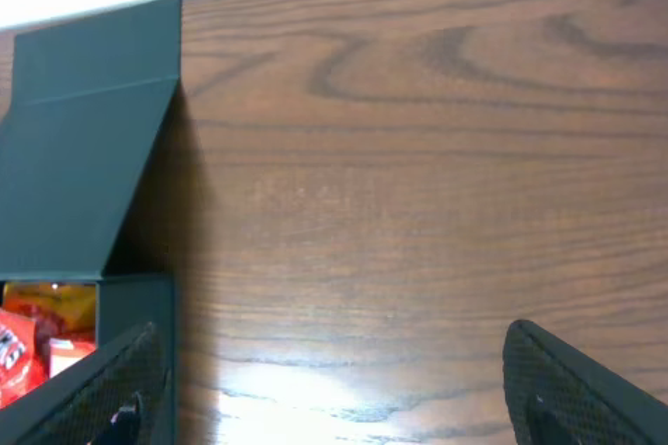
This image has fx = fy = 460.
Would you say the lid seen at column 30, row 221 is left or right of the gripper?

left

In the direction the gripper is pointing, how far off is the lid seen at column 30, row 221 (cm)?

23.0 cm

